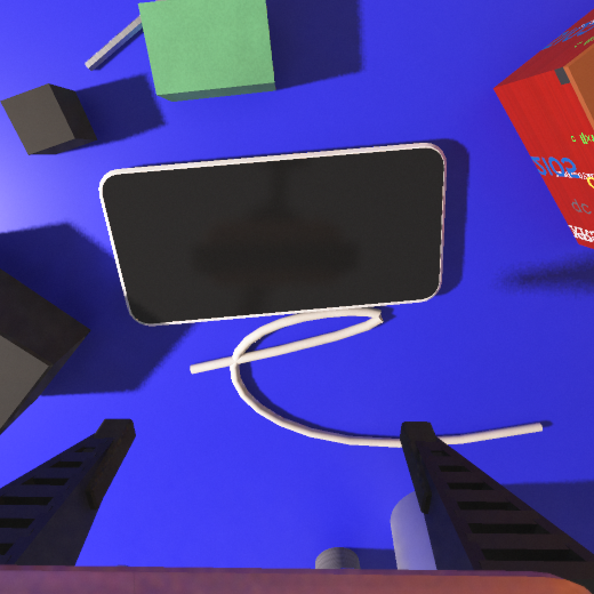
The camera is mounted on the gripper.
Camera distance of the cube at [49, 120], in millimeters? 152 mm
Is the block at [209, 46] further away from the camera than the phone at [278, 233]? Reply YES or NO. NO
How far would I have to move to get from the cube at [49, 120] to the block at [209, 46] in a straight line, in millimeters? 66 mm
Out of pixel [318, 354] and pixel [142, 153], which is closer in? Pixel [142, 153]
